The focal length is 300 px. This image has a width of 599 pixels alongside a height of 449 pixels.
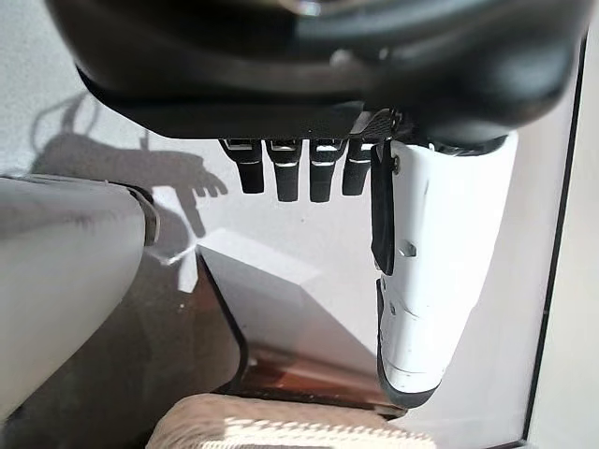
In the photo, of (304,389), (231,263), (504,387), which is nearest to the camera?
(304,389)

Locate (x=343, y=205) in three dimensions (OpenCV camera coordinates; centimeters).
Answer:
(9.4, -3.6, 79.7)

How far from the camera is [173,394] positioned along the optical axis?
547 mm

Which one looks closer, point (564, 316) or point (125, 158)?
point (125, 158)

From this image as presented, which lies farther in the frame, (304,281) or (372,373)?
(304,281)

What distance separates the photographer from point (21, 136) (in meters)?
0.439

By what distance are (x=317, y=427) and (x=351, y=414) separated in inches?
3.02

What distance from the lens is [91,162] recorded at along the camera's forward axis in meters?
0.486

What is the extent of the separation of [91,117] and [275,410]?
509mm

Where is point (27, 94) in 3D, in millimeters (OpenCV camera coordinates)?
(-410, -184, 440)

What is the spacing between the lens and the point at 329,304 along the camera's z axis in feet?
2.542

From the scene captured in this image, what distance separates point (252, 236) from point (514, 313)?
1.219 m

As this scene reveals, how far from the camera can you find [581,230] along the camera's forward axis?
4.208 ft

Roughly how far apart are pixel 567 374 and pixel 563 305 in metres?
0.276

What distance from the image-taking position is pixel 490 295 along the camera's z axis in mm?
1194

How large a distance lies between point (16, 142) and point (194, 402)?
466 millimetres

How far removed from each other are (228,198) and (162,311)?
0.798ft

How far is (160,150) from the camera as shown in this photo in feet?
1.785

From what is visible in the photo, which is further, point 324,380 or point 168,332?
point 168,332

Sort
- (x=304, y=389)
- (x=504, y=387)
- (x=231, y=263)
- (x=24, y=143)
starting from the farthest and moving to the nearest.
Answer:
(x=504, y=387) > (x=231, y=263) > (x=24, y=143) > (x=304, y=389)

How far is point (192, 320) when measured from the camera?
573mm

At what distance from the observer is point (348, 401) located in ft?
1.078

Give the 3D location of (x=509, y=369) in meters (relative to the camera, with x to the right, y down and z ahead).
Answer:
(0.851, 0.636, 1.264)
